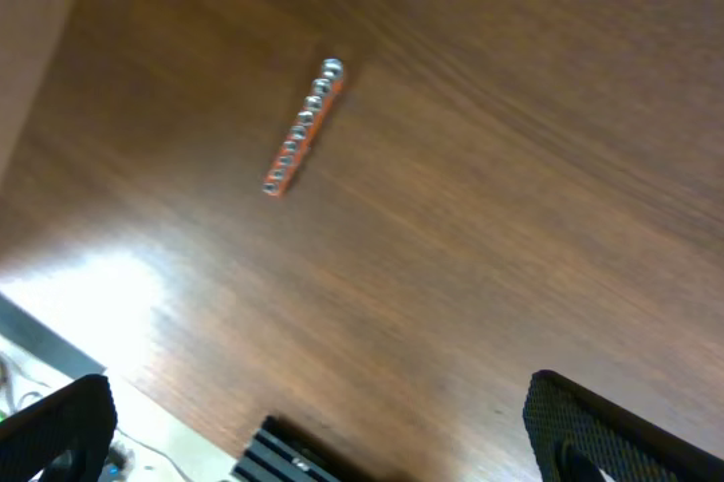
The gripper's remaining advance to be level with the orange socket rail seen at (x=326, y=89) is 29.8 centimetres.
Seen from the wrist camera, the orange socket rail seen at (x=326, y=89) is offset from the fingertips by 0.3 centimetres right.
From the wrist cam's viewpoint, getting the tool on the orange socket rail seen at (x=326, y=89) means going up.
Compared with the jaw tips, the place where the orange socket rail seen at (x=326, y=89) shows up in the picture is higher.
